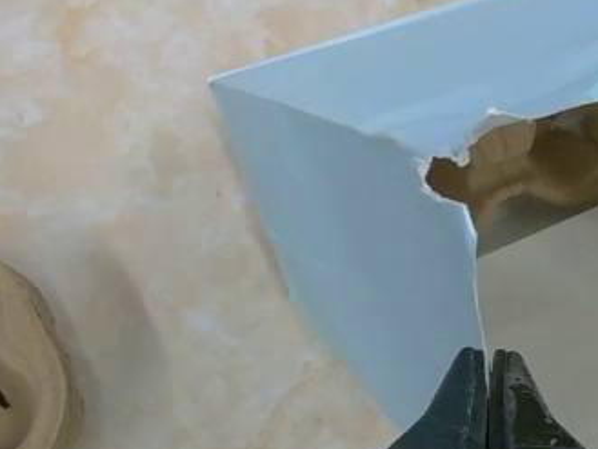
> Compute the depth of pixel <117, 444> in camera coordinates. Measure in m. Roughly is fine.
0.37 meters
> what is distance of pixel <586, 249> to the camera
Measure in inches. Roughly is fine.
15 inches
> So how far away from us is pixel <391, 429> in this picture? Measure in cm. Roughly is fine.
37 centimeters
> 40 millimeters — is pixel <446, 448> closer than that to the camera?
No
